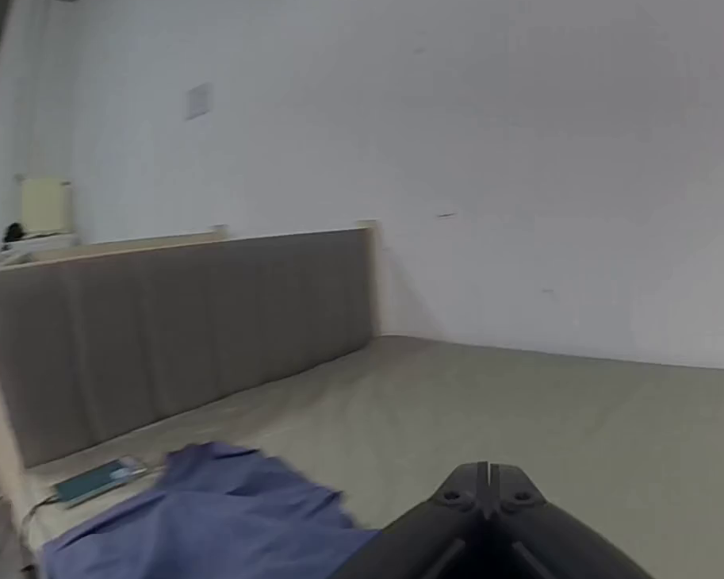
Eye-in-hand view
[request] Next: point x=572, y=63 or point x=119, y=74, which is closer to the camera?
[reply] Comparing point x=572, y=63 with point x=119, y=74, the nearer to the camera is point x=572, y=63.
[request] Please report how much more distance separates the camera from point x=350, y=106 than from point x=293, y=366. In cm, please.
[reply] Behind point x=293, y=366, at a greater camera distance, sits point x=350, y=106, by 30 centimeters.
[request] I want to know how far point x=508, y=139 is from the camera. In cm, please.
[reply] From the viewpoint of this photo, point x=508, y=139 is 119 centimeters away.
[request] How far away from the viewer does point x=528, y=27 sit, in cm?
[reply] The distance from the camera to point x=528, y=27 is 109 centimeters.
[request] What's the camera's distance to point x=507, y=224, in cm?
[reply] Looking through the camera, point x=507, y=224 is about 123 centimeters away.
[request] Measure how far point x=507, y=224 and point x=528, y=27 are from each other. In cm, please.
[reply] A string stretched from point x=507, y=224 to point x=528, y=27 would measure 59 centimeters.
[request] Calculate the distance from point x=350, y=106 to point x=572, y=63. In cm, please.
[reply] Point x=350, y=106 and point x=572, y=63 sit about 78 centimeters from each other.
